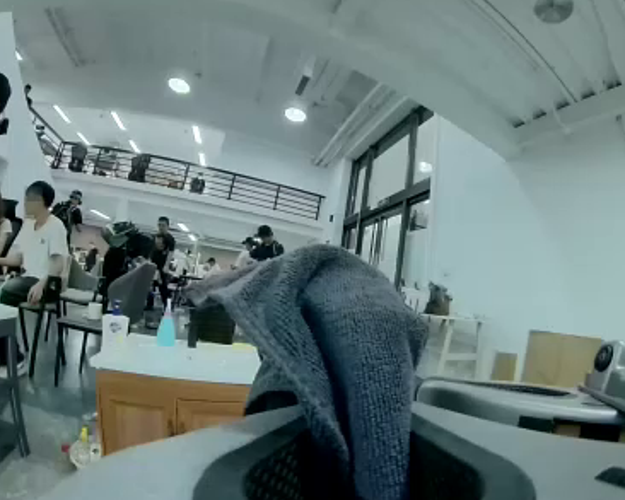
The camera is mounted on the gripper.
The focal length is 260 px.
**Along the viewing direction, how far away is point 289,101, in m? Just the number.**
5.466

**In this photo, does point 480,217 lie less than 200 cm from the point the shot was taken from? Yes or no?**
No.

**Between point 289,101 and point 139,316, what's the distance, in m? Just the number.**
5.476

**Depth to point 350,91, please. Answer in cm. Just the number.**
488.2

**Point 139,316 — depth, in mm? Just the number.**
1479

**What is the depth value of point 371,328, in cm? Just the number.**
8.2

